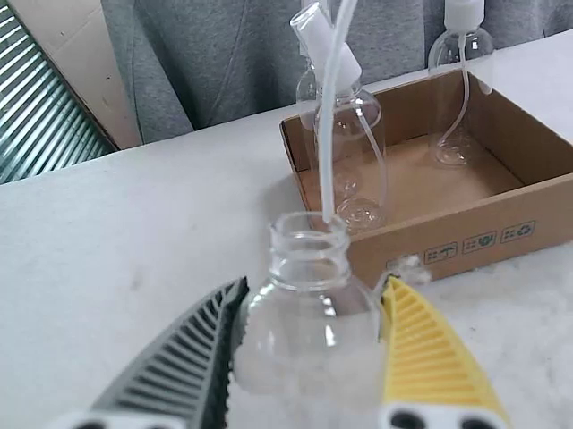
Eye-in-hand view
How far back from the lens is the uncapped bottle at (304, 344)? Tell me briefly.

Depth: 11.5 cm.

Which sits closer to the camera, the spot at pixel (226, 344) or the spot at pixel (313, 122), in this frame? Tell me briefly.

The closer one is the spot at pixel (226, 344).

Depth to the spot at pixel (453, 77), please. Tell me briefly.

Roughly 29.0 cm from the viewpoint.

